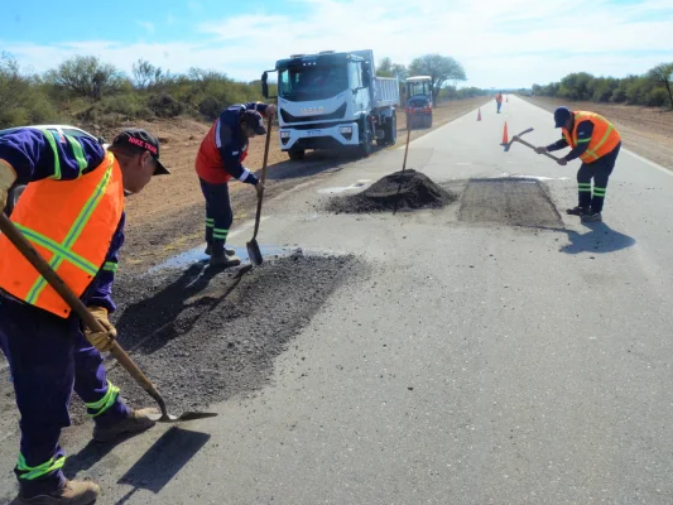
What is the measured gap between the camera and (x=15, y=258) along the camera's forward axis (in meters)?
2.32

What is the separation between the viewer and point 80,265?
2397 millimetres

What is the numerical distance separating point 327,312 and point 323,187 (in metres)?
6.51

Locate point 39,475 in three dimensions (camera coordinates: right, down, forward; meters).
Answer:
(-1.32, 0.99, 2.45)

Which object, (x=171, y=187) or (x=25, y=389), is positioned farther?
(x=171, y=187)

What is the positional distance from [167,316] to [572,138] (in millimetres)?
6280

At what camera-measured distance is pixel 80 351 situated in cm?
285

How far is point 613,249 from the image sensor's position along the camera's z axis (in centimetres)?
626

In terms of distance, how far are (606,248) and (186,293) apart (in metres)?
4.63

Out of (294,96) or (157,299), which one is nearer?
(157,299)

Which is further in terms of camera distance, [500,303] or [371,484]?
[500,303]

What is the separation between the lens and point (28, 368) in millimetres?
2377

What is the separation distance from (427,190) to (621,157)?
805 centimetres

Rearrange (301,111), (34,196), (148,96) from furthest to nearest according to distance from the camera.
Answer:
1. (148,96)
2. (301,111)
3. (34,196)

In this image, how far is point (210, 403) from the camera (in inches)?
133

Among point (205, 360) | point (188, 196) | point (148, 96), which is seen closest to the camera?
point (205, 360)

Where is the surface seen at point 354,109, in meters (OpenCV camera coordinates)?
(0.47, -3.85, 14.90)

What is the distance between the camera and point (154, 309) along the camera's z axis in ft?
15.6

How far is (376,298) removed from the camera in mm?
5012

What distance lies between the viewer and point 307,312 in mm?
4701

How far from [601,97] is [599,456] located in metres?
81.5

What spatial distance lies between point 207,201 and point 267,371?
288cm

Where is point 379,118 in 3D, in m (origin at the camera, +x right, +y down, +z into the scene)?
(1.46, -4.57, 18.88)
